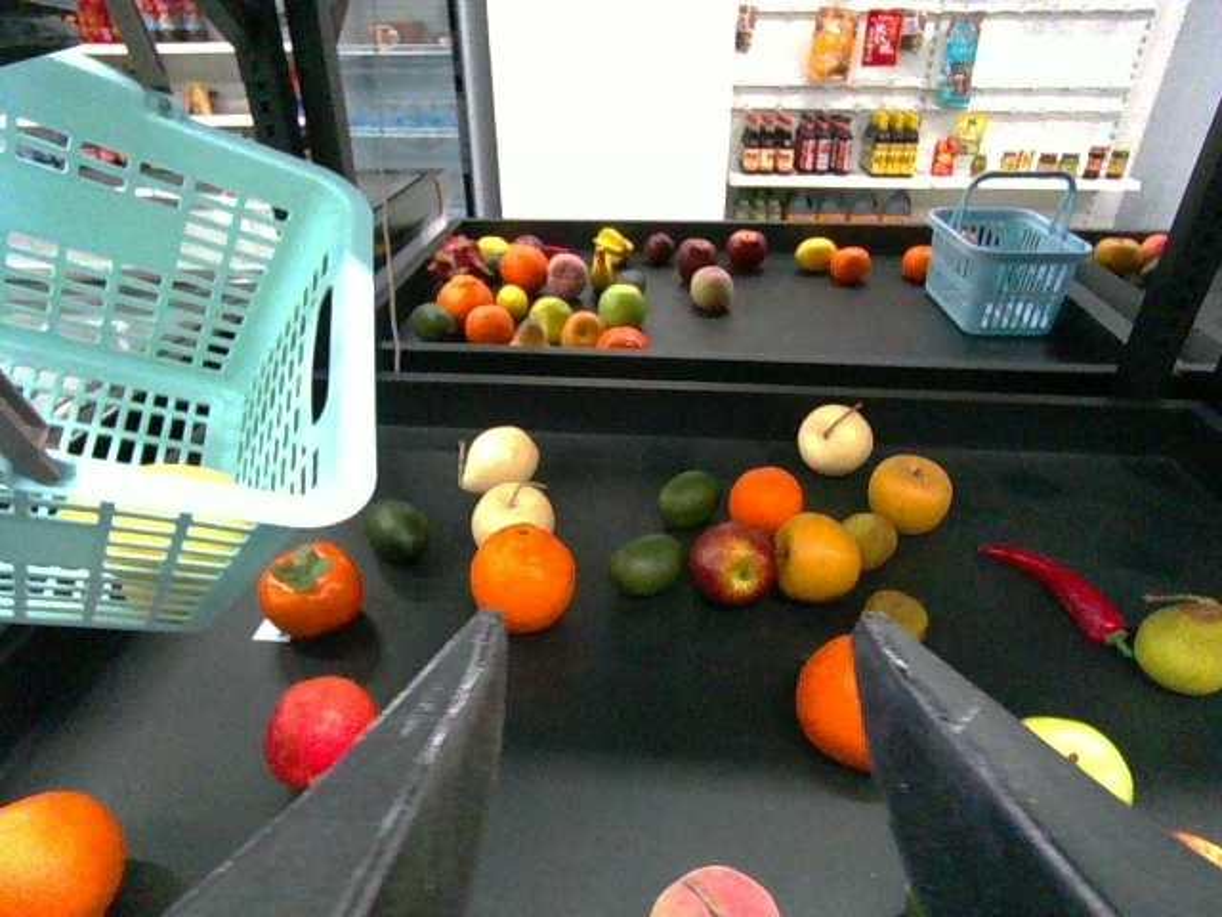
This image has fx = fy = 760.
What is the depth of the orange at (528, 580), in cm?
69.5
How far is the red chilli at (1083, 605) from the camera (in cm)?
70.0
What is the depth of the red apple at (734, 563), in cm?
71.6
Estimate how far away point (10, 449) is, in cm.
26.7
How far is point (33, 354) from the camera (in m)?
0.515
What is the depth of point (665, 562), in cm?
74.0
